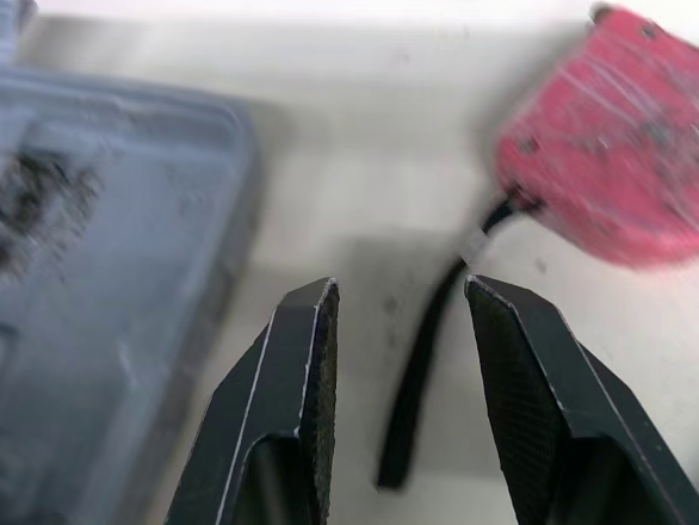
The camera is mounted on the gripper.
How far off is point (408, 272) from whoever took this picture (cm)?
Somewhere near 11.6 centimetres.

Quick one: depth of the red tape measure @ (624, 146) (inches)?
It's 4.2 inches away.

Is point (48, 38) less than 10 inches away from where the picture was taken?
Yes

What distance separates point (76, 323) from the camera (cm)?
Looks like 11.6 centimetres.

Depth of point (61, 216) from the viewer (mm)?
126 millimetres, roughly.

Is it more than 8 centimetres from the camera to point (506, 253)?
Yes

